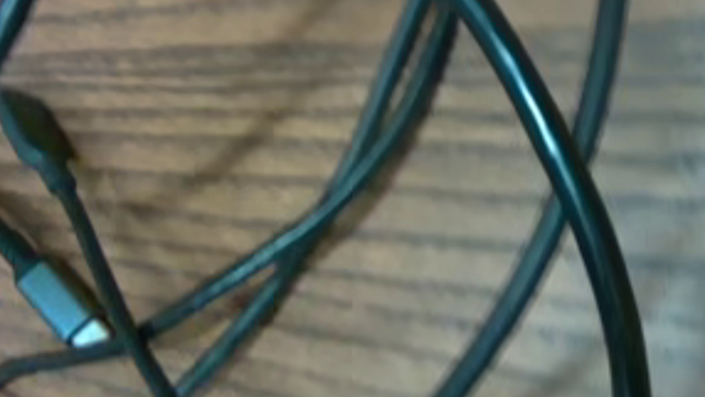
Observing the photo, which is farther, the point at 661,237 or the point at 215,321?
the point at 215,321

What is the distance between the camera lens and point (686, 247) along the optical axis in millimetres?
138

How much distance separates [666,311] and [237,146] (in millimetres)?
107

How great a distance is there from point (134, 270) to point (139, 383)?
28mm

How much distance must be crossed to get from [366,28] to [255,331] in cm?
7.3

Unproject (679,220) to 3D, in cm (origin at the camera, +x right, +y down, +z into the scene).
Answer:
(6.0, 0.4, 13.9)

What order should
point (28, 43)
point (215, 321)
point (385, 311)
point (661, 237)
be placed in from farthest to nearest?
point (28, 43), point (215, 321), point (385, 311), point (661, 237)

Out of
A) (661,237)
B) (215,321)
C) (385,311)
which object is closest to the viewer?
(661,237)

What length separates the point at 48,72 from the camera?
235 mm

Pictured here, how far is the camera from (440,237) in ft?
0.543

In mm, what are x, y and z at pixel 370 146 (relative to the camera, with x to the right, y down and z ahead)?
(5, -11, 175)

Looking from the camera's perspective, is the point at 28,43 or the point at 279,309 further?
the point at 28,43

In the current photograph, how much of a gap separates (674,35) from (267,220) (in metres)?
0.098

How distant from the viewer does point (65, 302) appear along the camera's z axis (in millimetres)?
214

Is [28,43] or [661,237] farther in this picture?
[28,43]

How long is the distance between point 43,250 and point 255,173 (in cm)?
7.1

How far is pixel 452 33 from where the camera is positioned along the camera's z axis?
17.0 cm

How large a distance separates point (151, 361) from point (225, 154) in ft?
0.170

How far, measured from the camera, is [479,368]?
15.5cm

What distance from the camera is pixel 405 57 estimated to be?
174mm

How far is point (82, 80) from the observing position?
0.227 metres

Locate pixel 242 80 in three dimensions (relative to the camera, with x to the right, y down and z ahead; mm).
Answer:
(-25, -28, 199)

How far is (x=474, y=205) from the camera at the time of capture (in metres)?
0.162
